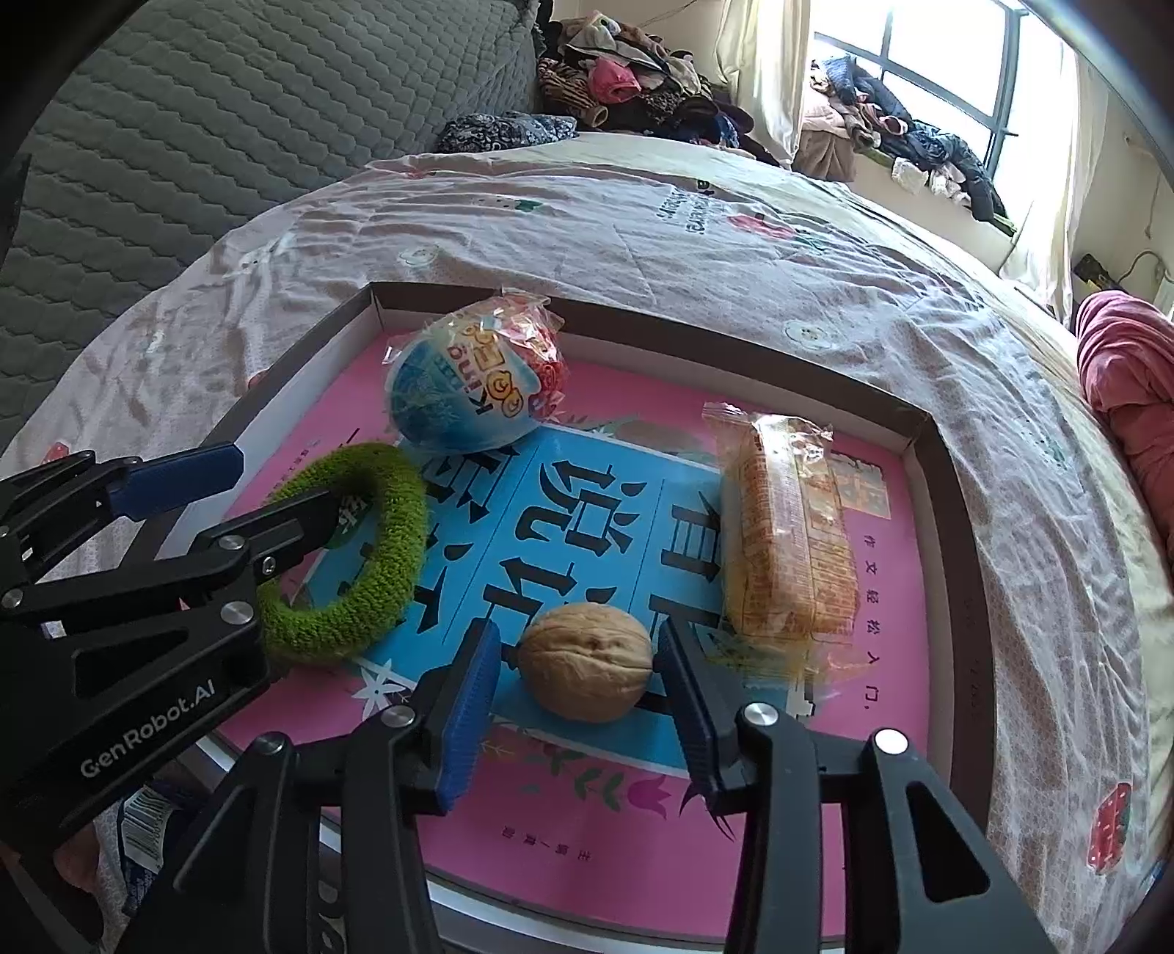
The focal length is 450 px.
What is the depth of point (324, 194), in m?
0.42
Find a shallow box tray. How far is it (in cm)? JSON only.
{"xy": [946, 485], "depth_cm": 15.0}
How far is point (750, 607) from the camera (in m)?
0.12
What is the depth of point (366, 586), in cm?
11.9
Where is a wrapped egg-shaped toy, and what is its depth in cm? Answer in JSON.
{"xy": [478, 396], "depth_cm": 14.2}
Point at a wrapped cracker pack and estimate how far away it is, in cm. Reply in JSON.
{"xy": [784, 544], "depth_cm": 12.3}
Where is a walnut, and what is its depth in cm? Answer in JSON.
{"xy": [591, 660], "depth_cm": 10.2}
